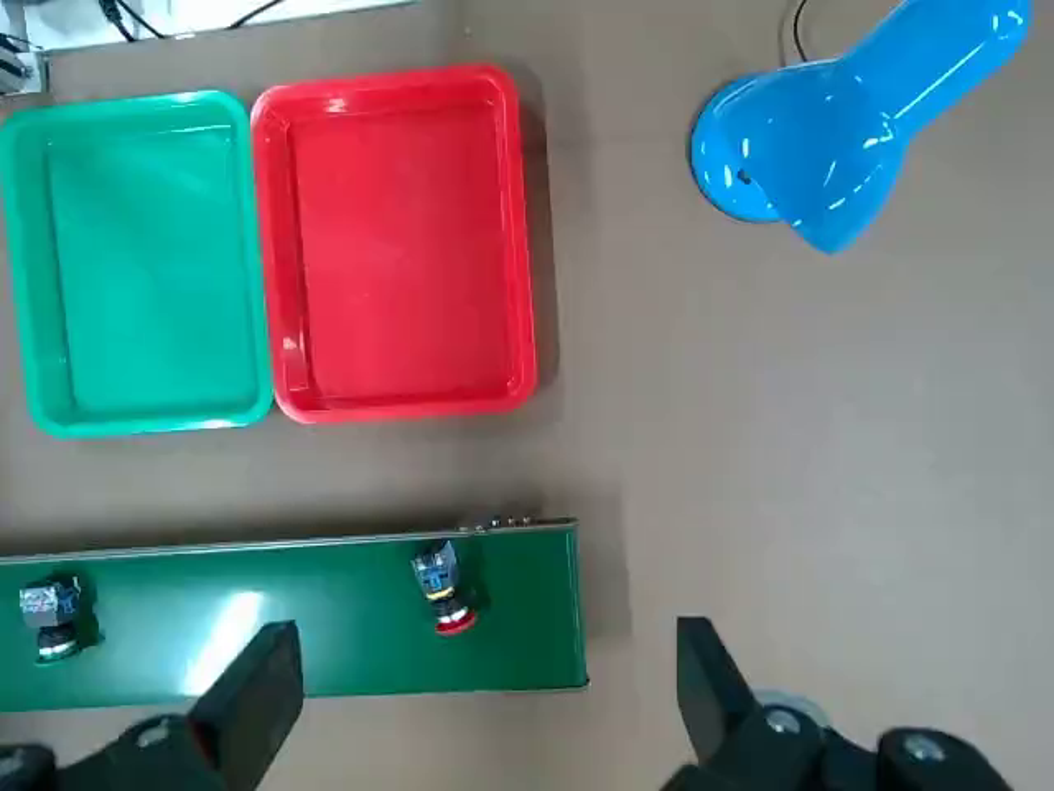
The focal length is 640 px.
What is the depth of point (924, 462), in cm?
62.5
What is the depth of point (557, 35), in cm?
62.4
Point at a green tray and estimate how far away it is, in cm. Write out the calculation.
Location: (129, 206)
Opposite edges: (119, 100), (148, 430)
Apparent size = sqrt((148 - 119)^2 + (430 - 100)^2) = 331 px
Actual size ≈ 32.8 cm
Depth = focal length * actual size / apparent size = 640 * 32.8 / 331 = 63.4 cm
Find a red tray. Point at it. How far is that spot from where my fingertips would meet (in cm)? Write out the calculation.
Where the fingertips would meet: at (494, 621), depth ≈ 15.6 cm
Red tray: at (392, 215), depth ≈ 64.3 cm
Ahead = object depth - fingertip depth = 64.3 - 15.6 = 48.7 cm
Right of the fingertips ≈ -12.9 cm
Down from the fingertips ≈ -24.0 cm
Distance = sqrt(ahead^2 + right^2 + down^2) = sqrt(48.7^2 + (-12.9)^2 + (-24.0)^2) = 55.8 cm
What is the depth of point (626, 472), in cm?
64.6
